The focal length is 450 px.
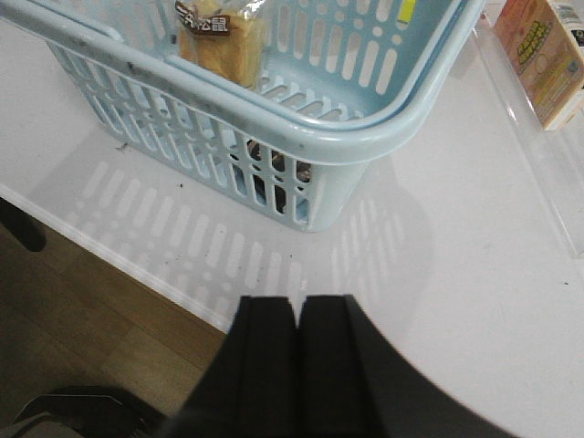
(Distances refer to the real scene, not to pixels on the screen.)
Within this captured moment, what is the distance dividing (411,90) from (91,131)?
1.096ft

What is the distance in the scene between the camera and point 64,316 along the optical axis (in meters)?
1.14

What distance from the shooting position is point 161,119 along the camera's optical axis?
0.35m

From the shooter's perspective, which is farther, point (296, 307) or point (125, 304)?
point (125, 304)

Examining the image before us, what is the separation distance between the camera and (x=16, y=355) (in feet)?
3.59

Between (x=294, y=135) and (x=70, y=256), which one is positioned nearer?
(x=294, y=135)

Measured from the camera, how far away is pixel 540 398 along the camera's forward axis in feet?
1.15

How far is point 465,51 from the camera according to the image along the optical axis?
52.7 centimetres

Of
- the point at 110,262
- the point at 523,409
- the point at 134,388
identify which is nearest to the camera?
the point at 523,409

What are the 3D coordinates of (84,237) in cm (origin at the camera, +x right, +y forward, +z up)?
(-18.1, 39.9, -2.6)

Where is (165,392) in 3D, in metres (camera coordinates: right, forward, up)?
(-0.290, 1.064, -0.433)

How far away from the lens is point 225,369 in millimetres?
86

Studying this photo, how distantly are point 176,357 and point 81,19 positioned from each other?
3.198 feet

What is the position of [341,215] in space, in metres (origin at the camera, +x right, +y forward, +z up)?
(0.049, 0.419, -0.007)

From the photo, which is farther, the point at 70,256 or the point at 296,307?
the point at 70,256

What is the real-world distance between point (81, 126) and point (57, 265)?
2.902ft

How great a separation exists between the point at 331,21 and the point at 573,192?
0.28m

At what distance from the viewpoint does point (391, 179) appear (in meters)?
0.44

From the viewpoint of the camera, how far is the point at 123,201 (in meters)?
0.42

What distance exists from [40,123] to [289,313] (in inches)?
17.42

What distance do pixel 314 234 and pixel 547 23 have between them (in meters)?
0.31

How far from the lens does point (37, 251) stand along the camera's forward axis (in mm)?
1222

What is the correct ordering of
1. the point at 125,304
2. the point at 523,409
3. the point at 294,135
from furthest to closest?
the point at 125,304, the point at 523,409, the point at 294,135
